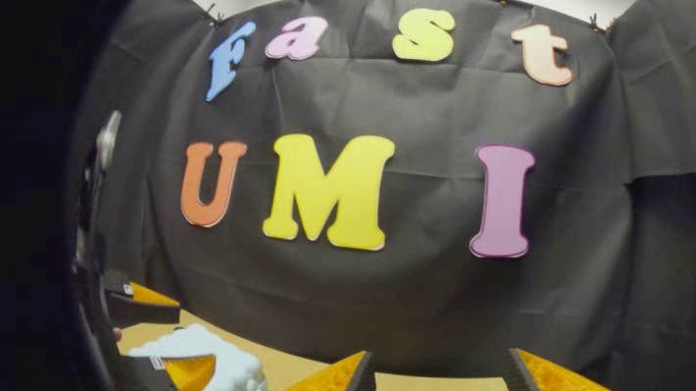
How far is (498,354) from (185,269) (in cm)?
109.6

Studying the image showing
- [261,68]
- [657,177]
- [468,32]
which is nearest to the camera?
[657,177]

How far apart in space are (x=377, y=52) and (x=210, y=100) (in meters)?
0.689

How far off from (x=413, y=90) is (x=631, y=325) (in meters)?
1.090

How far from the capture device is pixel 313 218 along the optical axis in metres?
0.834

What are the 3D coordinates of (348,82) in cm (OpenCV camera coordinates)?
(-1.9, -40.1, 91.7)

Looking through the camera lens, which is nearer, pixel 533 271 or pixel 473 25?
pixel 533 271

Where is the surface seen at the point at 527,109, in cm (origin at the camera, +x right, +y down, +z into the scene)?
(50.1, -30.1, 75.8)

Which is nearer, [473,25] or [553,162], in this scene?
[553,162]

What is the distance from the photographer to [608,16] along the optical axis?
2.762 feet

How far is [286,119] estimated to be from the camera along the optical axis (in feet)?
3.141

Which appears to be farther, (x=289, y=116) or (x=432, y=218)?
(x=289, y=116)

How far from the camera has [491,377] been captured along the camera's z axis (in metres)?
0.665

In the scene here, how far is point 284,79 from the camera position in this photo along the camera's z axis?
1007 millimetres

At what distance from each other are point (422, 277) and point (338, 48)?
0.880 metres

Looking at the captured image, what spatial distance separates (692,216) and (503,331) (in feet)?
2.257

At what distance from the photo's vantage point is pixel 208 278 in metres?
0.965

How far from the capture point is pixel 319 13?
3.463 feet

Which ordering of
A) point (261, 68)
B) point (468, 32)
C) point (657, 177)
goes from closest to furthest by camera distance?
point (657, 177)
point (468, 32)
point (261, 68)

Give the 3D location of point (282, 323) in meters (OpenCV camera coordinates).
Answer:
(-0.218, 0.414, 0.833)

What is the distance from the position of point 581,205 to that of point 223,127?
4.030 ft

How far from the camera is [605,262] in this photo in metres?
0.649

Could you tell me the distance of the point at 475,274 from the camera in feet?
2.308
